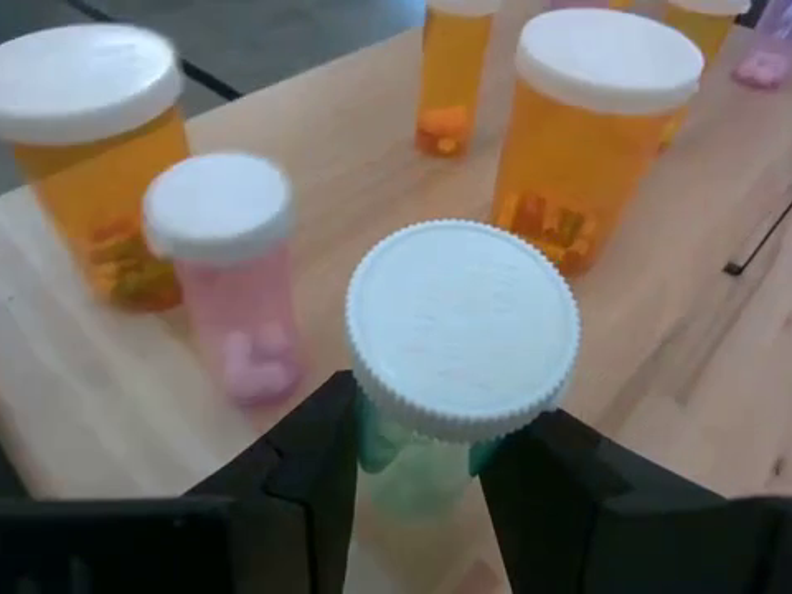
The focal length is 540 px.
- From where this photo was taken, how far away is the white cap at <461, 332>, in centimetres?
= 7.2
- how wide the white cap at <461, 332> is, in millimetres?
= 32
